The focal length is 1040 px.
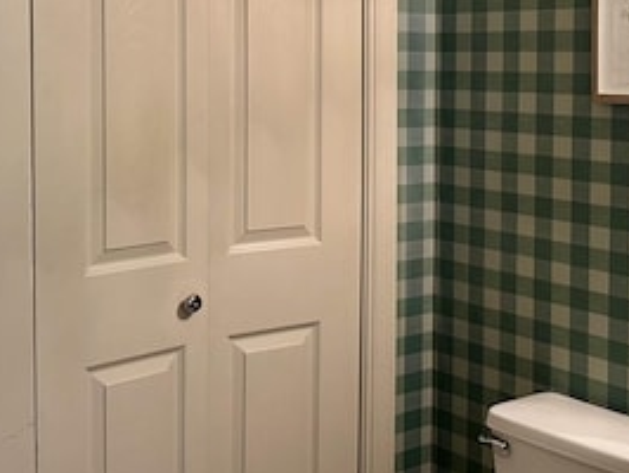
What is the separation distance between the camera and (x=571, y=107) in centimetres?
204

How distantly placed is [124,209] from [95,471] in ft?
1.59

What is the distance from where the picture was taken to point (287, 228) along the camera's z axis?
2226mm

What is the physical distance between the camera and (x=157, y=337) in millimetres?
2094

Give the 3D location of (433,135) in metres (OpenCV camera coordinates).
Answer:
(0.27, -0.23, 2.38)

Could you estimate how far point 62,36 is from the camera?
189cm

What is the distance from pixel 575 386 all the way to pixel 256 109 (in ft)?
2.80

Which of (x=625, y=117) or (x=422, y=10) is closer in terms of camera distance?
(x=625, y=117)

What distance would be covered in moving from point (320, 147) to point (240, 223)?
236 mm

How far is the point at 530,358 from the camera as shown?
7.21 feet

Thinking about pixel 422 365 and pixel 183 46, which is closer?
pixel 183 46

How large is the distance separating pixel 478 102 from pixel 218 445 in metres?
0.89

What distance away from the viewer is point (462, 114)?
2303 mm

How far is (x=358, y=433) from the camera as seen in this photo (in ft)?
7.83

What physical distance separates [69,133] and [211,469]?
739 mm

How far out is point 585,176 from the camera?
79.6 inches

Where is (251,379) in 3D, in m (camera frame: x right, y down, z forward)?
(-0.12, 0.29, 2.23)

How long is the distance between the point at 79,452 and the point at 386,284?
713 millimetres

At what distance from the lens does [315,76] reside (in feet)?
7.21

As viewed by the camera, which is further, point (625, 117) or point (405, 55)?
point (405, 55)

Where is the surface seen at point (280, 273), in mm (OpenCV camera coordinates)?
(-67, 73, 2226)
